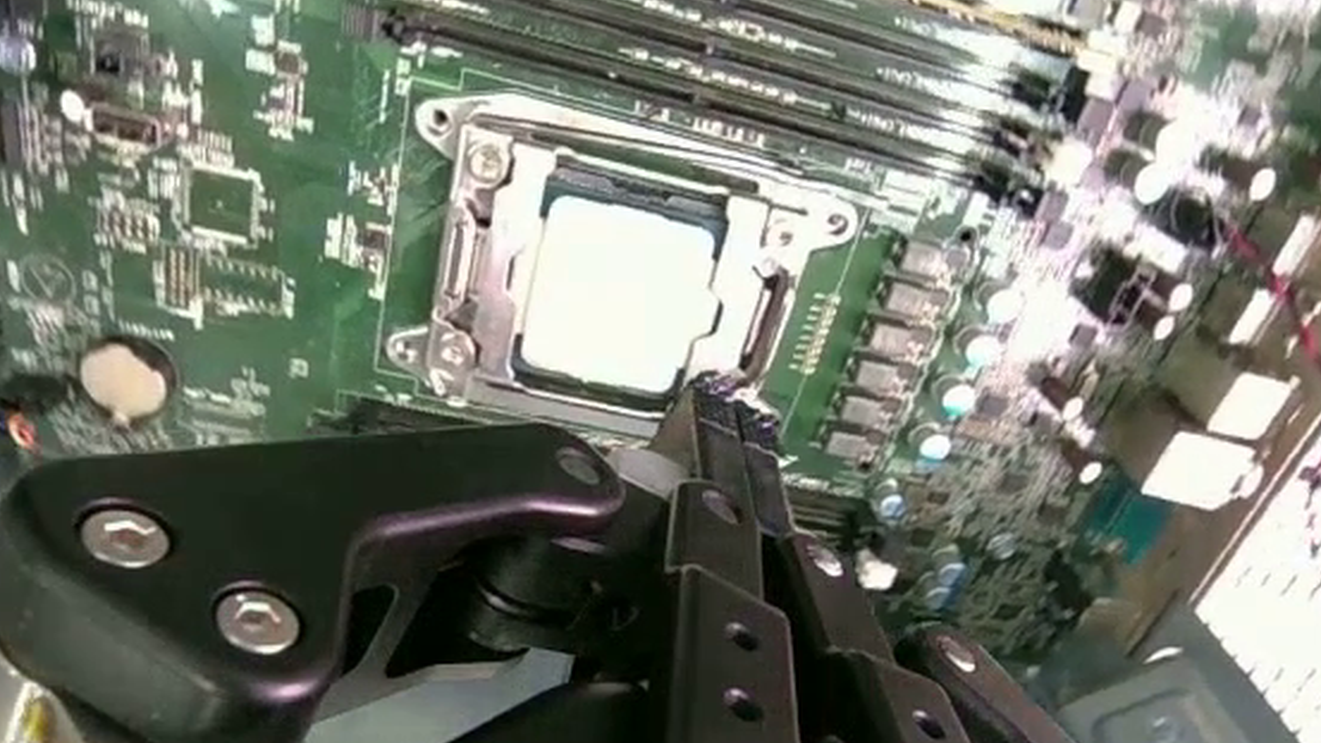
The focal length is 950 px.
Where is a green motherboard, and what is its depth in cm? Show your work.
Position in the image: (901, 189)
Edge pixels: (8, 296), (1262, 296)
Apparent span = 1262 − 8 = 1254 px
Physical span ≈ 29.9 cm
Depth = focal length × physical span ÷ apparent span = 950 × 29.9 ÷ 1254 = 22.7 cm
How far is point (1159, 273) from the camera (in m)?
0.23
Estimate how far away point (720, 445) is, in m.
0.14
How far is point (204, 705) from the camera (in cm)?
6.5
